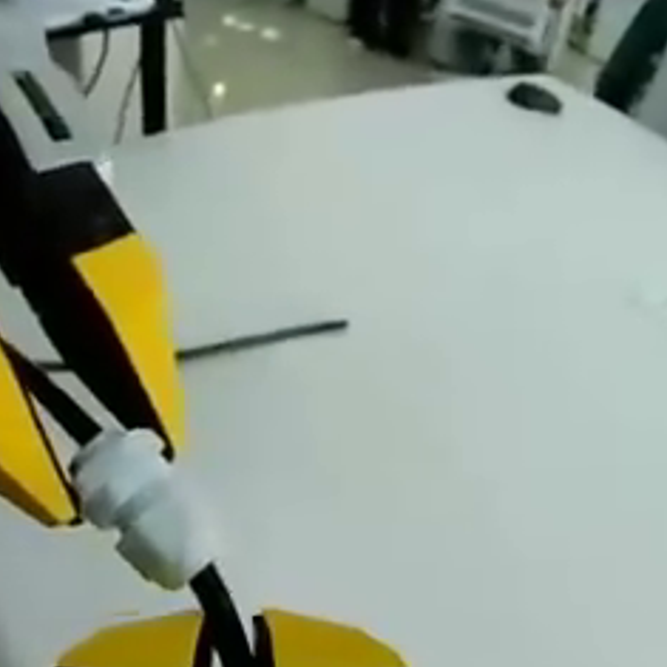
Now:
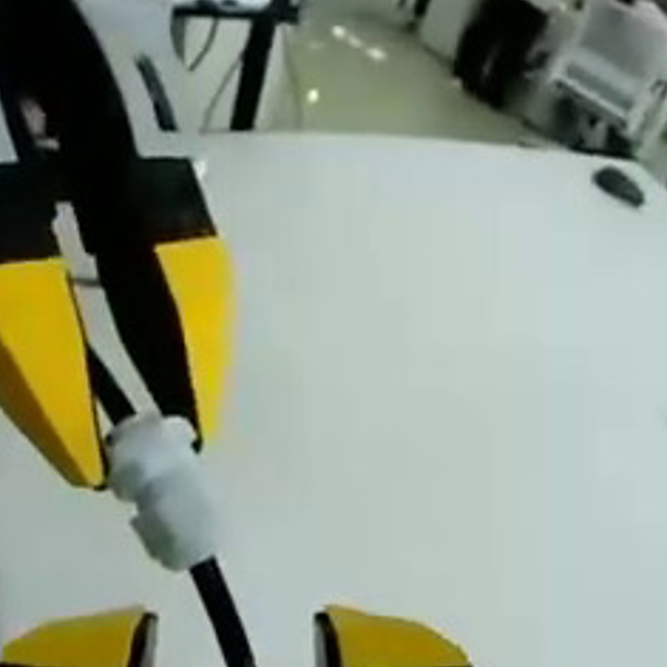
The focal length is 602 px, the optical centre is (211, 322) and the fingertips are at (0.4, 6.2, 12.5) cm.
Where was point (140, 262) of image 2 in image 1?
[62, 280]
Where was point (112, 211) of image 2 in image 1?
[21, 236]
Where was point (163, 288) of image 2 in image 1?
[90, 299]
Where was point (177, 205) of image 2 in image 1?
[87, 212]
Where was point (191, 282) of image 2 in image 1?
[117, 286]
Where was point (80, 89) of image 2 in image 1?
out of view
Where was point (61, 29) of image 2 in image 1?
out of view
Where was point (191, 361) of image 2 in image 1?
[138, 367]
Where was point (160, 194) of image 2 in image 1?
[66, 205]
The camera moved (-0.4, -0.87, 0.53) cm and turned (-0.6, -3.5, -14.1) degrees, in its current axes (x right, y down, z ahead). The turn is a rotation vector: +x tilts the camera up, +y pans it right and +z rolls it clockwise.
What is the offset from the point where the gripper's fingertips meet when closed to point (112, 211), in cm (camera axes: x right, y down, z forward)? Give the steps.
In image 1: (21, 236)
Lens distortion: too large to triangulate
Depth by eye ≈ 14.1 cm
Right of the camera = (x − centre x) × depth / focal length = (112 − 211) × 14.1 / 602 = -2.3 cm
Down from the camera = (y − centre y) × depth / focal length = (211 − 322) × 14.1 / 602 = -2.6 cm
Offset = (right, down, depth) − fingertips = (-2.3, -2.6, 14.1) − (0.4, 6.2, 12.5) = (-2.7, -8.8, 1.6) cm
Between the fingers? no
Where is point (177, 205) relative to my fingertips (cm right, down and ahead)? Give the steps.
In image 1: (87, 212)
Lens distortion: too large to triangulate
Depth by eye ≈ 14.3 cm
Right of the camera = (x − centre x) × depth / focal length = (177 − 211) × 14.3 / 602 = -0.8 cm
Down from the camera = (y − centre y) × depth / focal length = (205 − 322) × 14.3 / 602 = -2.8 cm
Offset = (right, down, depth) − fingertips = (-0.8, -2.8, 14.3) − (0.4, 6.2, 12.5) = (-1.2, -9.0, 1.8) cm
Between the fingers? no
